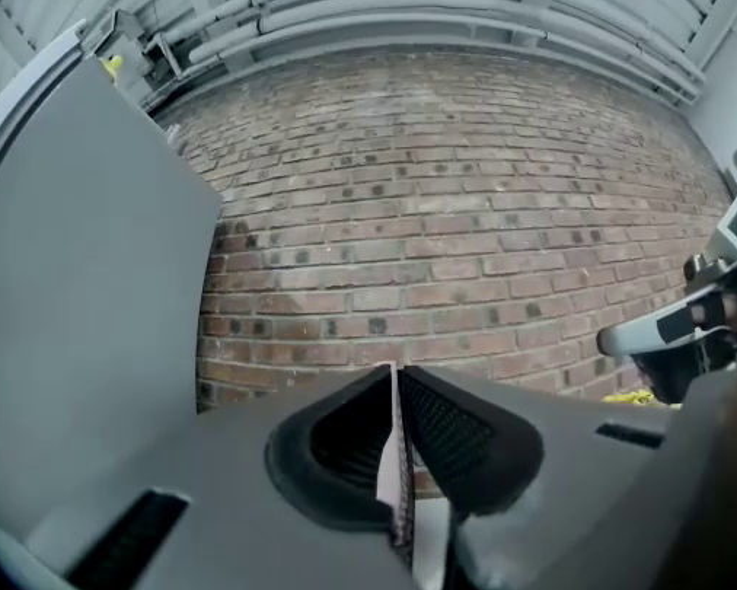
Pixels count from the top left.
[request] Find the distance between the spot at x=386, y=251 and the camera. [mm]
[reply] I'd estimate 510 millimeters.
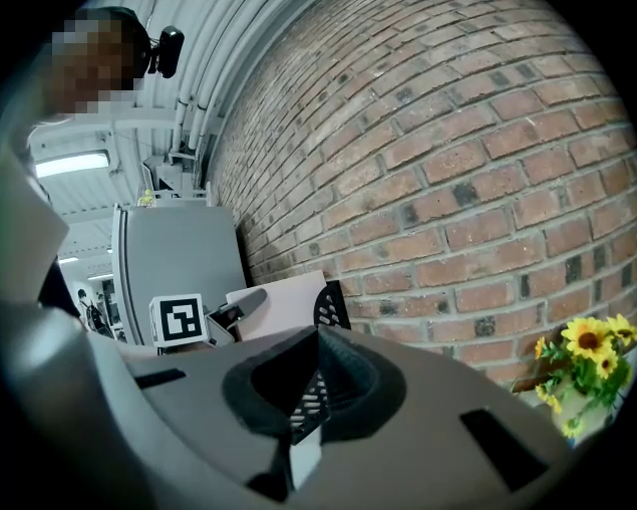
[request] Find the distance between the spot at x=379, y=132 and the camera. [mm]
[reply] I'd estimate 251 millimeters.
